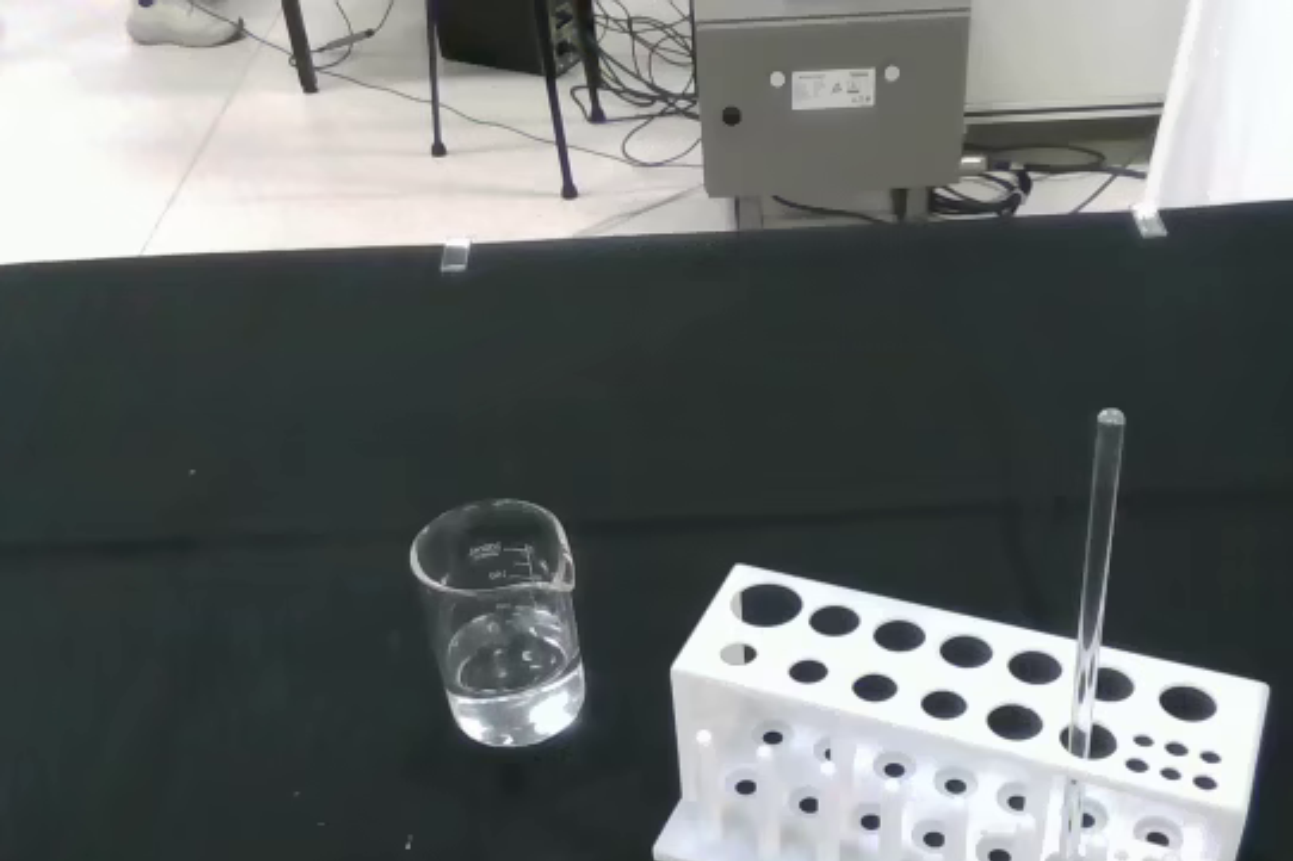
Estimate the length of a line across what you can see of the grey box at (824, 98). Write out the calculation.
True size ≈ 44.8 cm
Edges: (702, 98), (962, 98)
Size in the image = 962 - 702 = 260 px
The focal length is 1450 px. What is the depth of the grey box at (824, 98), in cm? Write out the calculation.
Distance = focal length * true size / size in the image = 1450 * 44.8 / 260 = 249.8 cm
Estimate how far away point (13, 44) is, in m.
3.446
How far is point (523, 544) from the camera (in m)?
0.677
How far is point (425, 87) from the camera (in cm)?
317.8
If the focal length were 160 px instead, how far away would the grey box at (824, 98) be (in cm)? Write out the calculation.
Distance = focal length * true size / size in the image = 160 * 44.8 / 260 = 27.6 cm
